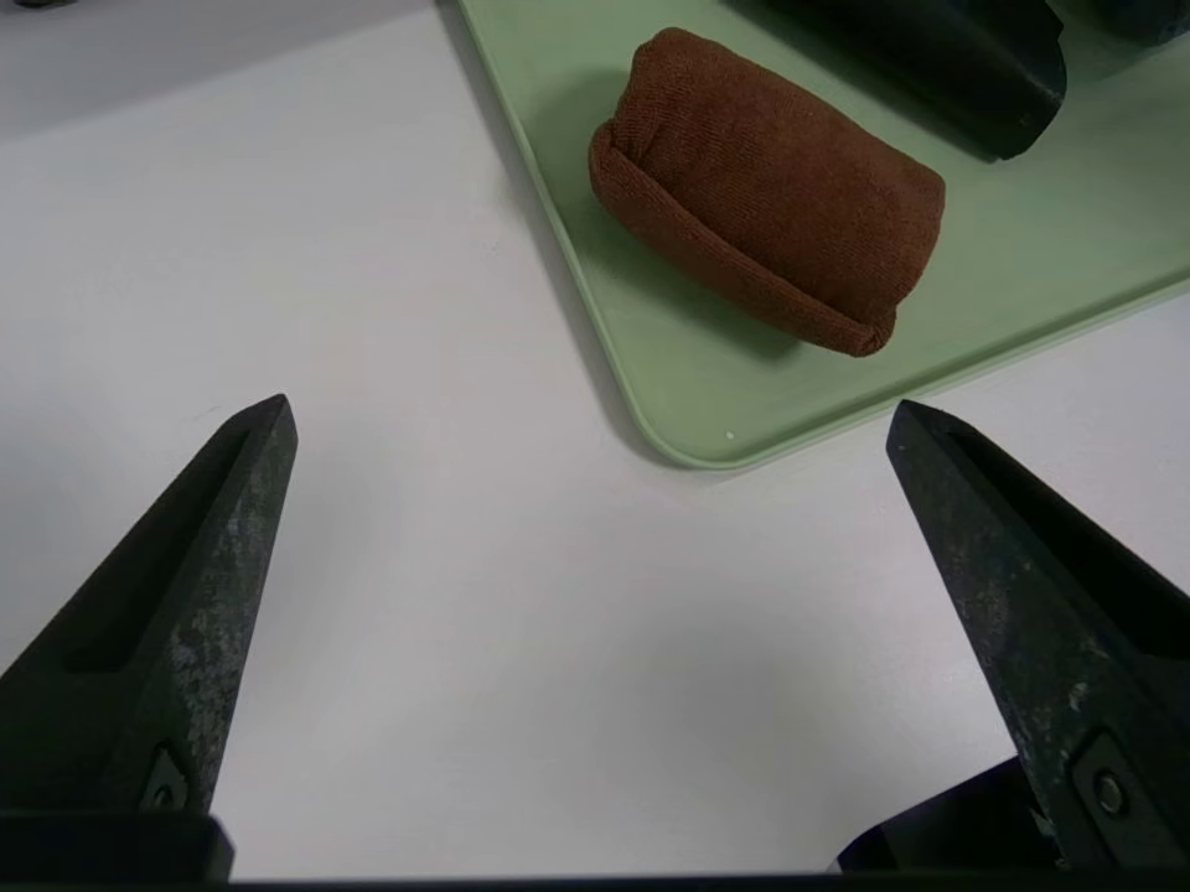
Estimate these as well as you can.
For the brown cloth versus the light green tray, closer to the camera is the brown cloth.
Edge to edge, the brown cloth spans 2.8 inches.
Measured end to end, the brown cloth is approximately 4.4 inches.
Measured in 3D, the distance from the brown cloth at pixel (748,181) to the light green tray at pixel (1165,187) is 8.6 inches.
